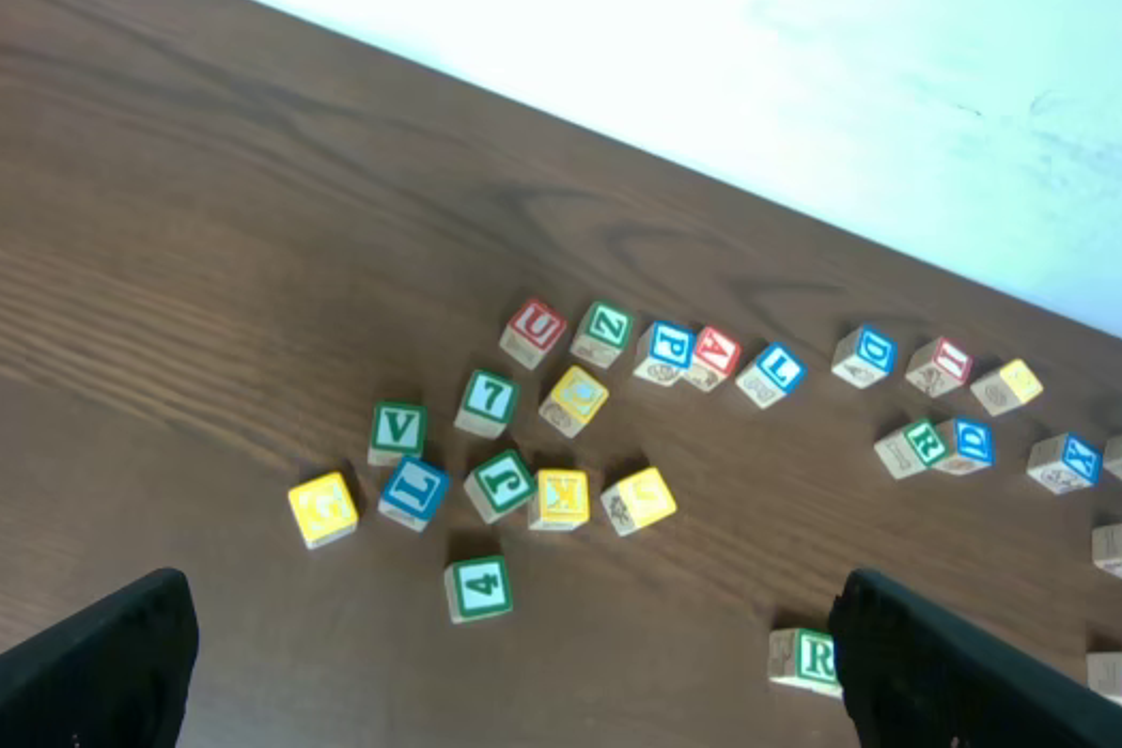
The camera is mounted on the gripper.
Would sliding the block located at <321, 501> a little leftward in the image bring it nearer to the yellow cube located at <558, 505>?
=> no
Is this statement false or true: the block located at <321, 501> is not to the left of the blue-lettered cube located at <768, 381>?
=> false
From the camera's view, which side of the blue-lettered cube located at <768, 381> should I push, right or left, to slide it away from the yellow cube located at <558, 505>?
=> left
